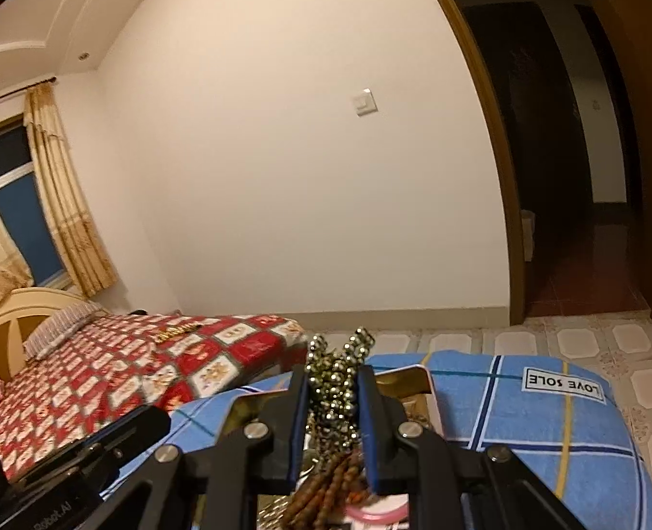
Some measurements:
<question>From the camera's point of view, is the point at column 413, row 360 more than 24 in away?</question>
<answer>No</answer>
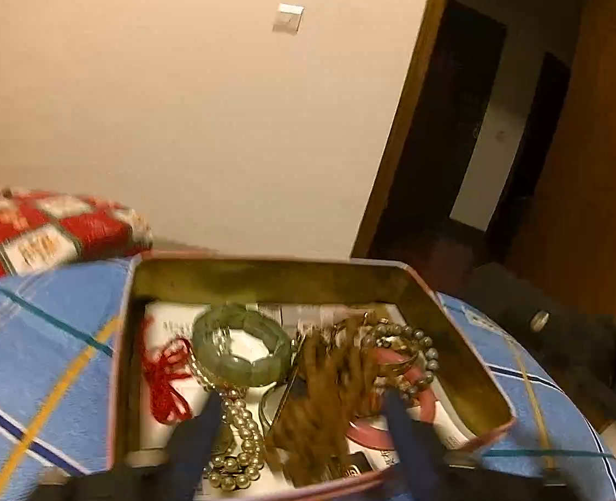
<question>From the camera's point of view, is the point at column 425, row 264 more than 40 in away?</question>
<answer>Yes</answer>
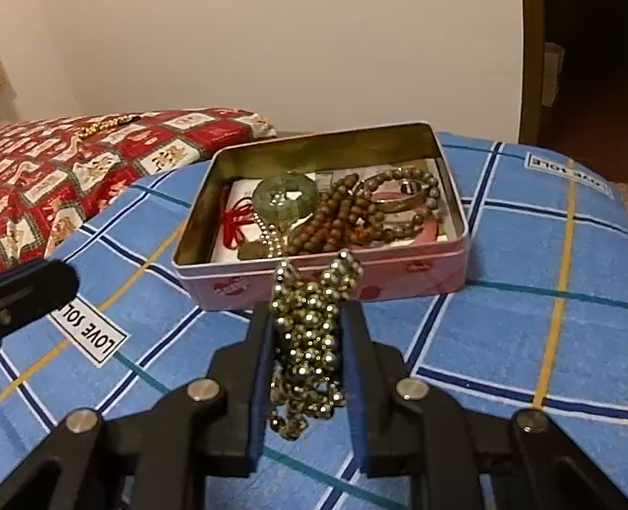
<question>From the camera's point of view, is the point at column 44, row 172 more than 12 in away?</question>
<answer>Yes</answer>
